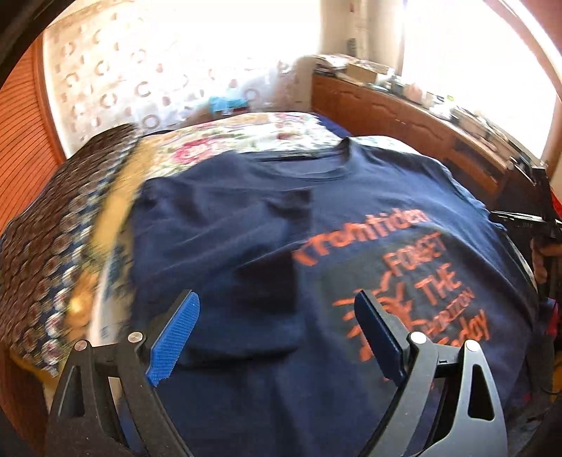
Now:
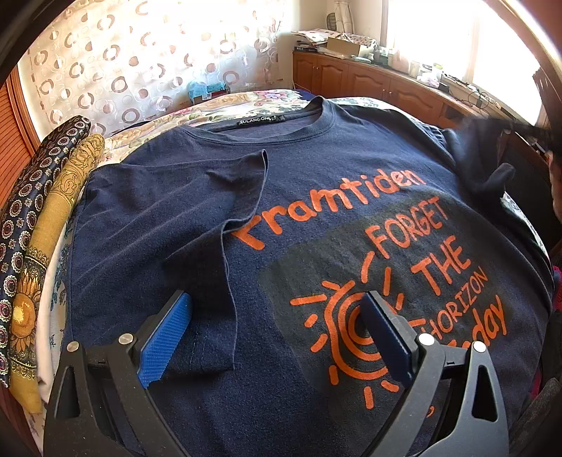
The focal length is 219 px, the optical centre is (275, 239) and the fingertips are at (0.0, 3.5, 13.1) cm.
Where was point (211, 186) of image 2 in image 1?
[268, 212]
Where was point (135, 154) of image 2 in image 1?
[189, 171]
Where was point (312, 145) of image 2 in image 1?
[344, 184]
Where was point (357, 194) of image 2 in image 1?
[378, 228]
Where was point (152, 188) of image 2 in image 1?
[213, 206]
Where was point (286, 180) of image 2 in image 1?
[326, 213]
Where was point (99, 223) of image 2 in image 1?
[163, 229]
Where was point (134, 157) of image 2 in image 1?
[189, 174]
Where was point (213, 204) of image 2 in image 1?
[273, 227]
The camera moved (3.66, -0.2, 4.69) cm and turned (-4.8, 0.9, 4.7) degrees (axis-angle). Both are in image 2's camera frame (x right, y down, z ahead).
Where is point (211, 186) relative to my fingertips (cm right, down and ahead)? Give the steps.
Same point in image 1: (268, 212)
Lens distortion: too large to triangulate
Depth ≈ 16.1 cm
Right of the camera ≈ -5.0 cm
Down from the camera ≈ -4.1 cm
Offset = (right, down, depth) - fingertips = (-5.0, -4.1, 16.1) - (0.0, 3.5, 13.1) = (-5.0, -7.6, 3.0) cm
Is that point where the fingertips would close? no
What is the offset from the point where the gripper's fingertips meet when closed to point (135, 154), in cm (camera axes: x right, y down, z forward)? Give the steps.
Same point in image 1: (189, 171)
Lens distortion: too large to triangulate
Depth ≈ 19.1 cm
Right of the camera ≈ -15.5 cm
Down from the camera ≈ -9.3 cm
Offset = (right, down, depth) - fingertips = (-15.5, -9.3, 19.1) - (0.0, 3.5, 13.1) = (-15.5, -12.8, 6.0) cm
Is that point where the fingertips would close? no
